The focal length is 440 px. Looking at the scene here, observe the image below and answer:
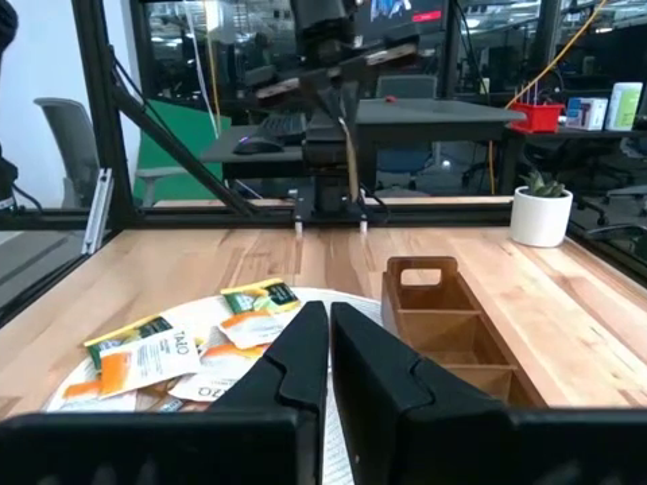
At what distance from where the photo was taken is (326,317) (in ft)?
0.309

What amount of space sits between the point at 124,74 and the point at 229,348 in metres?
0.538

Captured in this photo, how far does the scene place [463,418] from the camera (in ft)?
0.143

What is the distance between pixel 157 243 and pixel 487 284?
48.3 cm

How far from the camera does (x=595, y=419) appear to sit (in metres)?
0.037

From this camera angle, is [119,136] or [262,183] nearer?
[119,136]

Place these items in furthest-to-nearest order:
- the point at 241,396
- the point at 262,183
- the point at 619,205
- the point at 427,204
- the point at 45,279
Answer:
the point at 619,205 > the point at 262,183 > the point at 427,204 > the point at 45,279 > the point at 241,396

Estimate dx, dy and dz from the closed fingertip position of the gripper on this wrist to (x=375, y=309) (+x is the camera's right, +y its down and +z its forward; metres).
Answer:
(0.053, 0.054, 0.375)

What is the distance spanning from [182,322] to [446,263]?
277 mm

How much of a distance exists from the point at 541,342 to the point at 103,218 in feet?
2.057

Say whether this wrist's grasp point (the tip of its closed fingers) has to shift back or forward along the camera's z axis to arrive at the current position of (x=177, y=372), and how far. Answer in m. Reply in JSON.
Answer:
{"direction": "forward", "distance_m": 0.238}

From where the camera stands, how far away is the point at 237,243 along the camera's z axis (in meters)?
0.676

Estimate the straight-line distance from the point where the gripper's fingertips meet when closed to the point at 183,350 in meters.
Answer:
0.300

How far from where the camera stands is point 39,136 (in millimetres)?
2984

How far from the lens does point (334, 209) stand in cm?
74.3

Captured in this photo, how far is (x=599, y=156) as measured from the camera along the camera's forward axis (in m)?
3.682

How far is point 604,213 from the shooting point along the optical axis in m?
3.544

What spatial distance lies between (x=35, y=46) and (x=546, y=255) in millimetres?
3550

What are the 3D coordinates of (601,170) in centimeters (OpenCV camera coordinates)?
(224.8, -58.6, 370.1)

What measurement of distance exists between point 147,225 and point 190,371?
46.0 cm

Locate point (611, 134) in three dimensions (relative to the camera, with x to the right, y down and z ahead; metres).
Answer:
(1.423, -0.540, 2.270)

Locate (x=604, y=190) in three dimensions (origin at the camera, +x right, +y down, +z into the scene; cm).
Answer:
(228.3, -42.4, 372.3)

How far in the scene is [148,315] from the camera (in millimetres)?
470

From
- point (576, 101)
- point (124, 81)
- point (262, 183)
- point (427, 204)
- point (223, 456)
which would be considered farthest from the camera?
point (576, 101)

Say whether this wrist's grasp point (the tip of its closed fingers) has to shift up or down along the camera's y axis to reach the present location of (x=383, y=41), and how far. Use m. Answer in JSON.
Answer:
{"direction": "up", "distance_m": 0.222}

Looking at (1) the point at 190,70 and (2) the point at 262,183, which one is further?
(1) the point at 190,70
